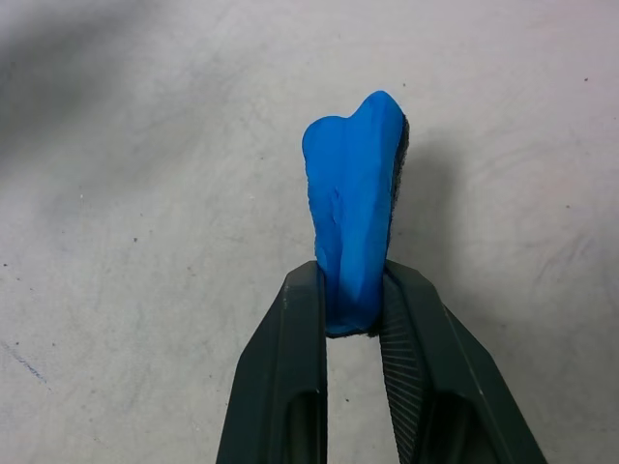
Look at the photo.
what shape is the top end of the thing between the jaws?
two rounded lobes with a dip
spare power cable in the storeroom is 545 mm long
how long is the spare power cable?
545 mm
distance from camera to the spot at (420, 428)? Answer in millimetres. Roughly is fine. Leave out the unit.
65
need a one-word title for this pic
Pinched
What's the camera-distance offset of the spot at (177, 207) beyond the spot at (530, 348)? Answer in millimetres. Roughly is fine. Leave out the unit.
45
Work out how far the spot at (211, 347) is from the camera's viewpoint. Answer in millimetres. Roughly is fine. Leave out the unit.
134
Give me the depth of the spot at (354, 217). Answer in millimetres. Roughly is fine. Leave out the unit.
94
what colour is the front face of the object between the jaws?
It's bright blue.
